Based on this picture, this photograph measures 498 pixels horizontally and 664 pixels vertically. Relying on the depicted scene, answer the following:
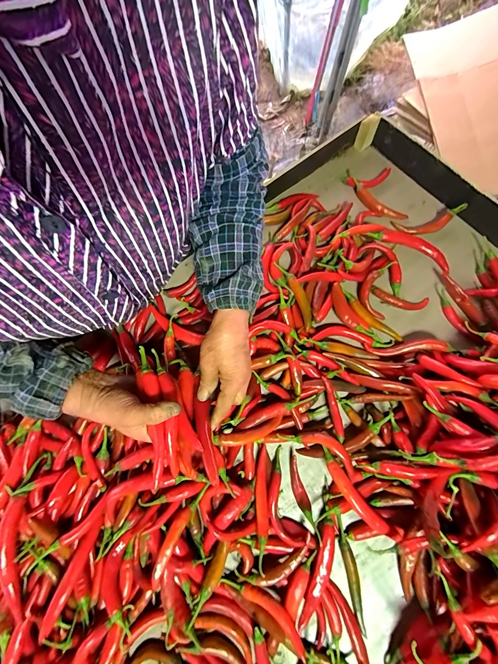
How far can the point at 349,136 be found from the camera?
0.580 metres

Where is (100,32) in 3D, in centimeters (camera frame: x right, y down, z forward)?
(-7.7, -15.4, 15.1)

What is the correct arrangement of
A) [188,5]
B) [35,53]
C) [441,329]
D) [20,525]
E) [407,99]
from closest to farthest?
1. [35,53]
2. [188,5]
3. [20,525]
4. [441,329]
5. [407,99]

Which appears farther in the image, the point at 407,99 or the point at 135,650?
the point at 407,99

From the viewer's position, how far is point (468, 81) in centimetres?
110.6

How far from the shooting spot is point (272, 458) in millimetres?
449

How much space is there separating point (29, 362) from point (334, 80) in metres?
2.233

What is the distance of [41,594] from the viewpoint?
1.218ft

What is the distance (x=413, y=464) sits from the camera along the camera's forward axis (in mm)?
387

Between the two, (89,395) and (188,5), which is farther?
(89,395)

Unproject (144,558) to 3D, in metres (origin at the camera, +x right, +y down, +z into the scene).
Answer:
(-0.142, 0.308, 0.398)

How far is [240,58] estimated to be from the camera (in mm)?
221

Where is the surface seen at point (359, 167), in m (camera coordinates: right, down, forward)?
(0.222, -0.331, 0.591)

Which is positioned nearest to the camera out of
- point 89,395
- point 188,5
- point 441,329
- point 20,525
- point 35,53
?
point 35,53

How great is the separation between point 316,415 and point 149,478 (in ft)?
0.838

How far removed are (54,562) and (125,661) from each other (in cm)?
15.8

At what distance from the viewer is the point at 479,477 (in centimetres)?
33.9

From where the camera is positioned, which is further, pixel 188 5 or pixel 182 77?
pixel 182 77

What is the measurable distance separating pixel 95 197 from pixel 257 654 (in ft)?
1.755

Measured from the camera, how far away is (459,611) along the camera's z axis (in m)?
0.326

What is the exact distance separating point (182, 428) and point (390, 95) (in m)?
2.839

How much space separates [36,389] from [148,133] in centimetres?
27.3

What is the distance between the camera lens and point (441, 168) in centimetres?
53.0
